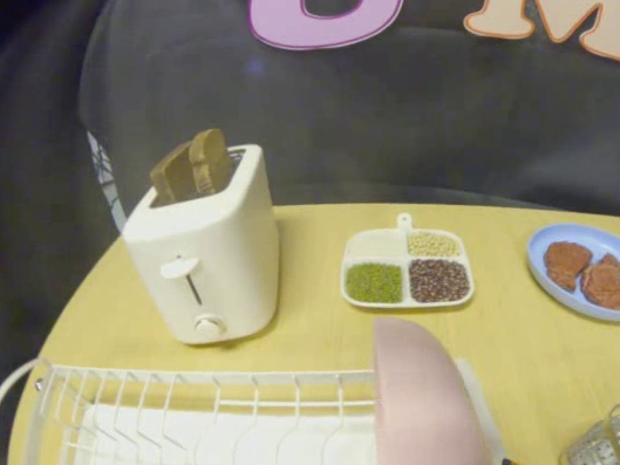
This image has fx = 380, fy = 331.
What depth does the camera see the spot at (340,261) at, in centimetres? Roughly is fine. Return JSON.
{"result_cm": 51}
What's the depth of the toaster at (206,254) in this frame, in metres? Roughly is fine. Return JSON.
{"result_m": 0.34}
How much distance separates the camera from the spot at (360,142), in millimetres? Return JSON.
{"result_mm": 733}
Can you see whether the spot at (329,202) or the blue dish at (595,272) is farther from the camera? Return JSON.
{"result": "spot at (329,202)"}
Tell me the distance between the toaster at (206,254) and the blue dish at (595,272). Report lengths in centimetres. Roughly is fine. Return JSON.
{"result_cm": 49}
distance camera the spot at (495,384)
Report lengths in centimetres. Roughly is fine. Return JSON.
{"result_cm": 31}
